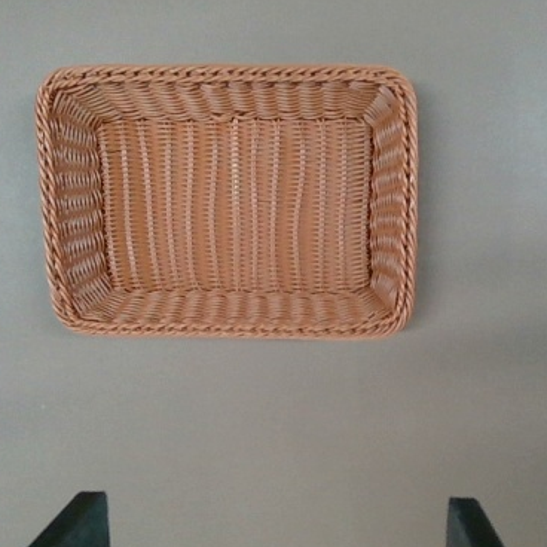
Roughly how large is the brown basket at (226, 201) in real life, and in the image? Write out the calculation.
Actual span ~ 34.3 cm
Opposite edges: (43, 202), (415, 202)
Span in pixels = 415 - 43 = 372 px
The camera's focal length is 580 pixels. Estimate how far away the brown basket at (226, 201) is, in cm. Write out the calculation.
Depth = focal length * actual span / span in pixels = 580 * 34.3 / 372 = 53.5 cm
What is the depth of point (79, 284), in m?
0.566
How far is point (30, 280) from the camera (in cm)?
60.7
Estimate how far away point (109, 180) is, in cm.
58.1
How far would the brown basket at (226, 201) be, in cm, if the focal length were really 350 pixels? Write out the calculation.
Depth = focal length * actual span / span in pixels = 350 * 34.3 / 372 = 32.3 cm
